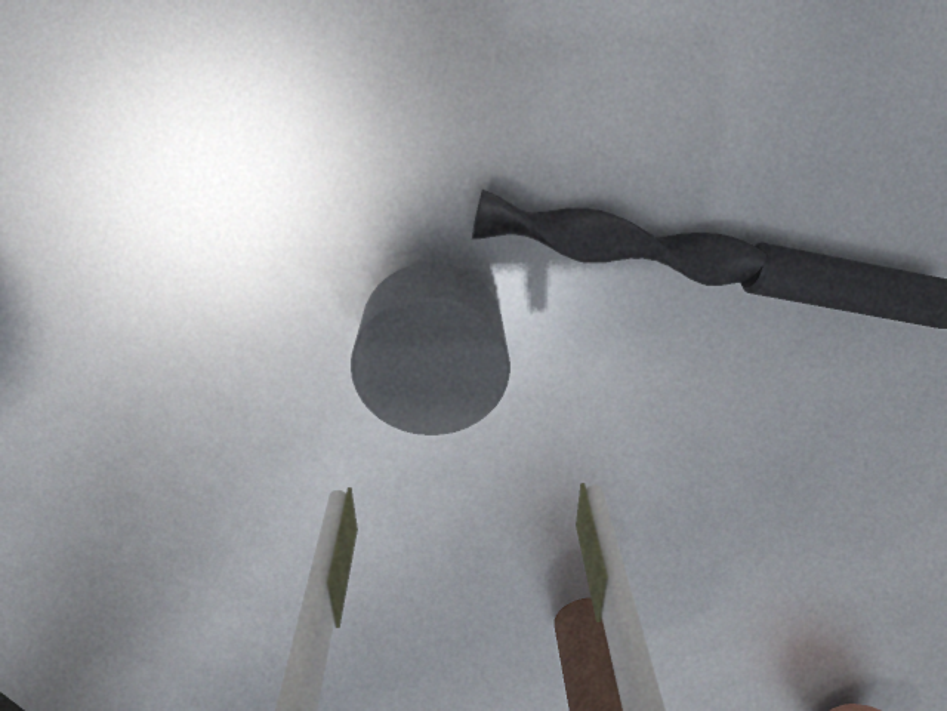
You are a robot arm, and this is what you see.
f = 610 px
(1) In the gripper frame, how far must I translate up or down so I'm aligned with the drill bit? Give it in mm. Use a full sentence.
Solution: For the arm to point straight at the drill bit, its up/down shift in the gripper's own frame is 30 mm up.
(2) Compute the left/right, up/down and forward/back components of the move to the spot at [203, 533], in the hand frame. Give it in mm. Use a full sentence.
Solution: Relative to the jaws and in their own frame, the spot at [203, 533] is 85 mm to the left, 64 mm down and 52 mm forward.
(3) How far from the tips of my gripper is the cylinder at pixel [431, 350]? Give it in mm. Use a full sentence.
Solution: The cylinder at pixel [431, 350] lies roughly 38 mm from the fingertips.
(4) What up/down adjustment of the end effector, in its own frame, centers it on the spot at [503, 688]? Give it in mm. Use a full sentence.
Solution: To line the gripper up with the spot at [503, 688] in its own frame, it must move 151 mm down.
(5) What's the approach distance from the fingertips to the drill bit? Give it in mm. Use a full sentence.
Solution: Only counting the approach direction, the drill bit is forward of the fingertip plane by 50 mm.
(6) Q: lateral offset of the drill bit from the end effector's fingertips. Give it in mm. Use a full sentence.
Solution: Compared with the fingertips, the drill bit sits off to the side by 64 mm to the right.
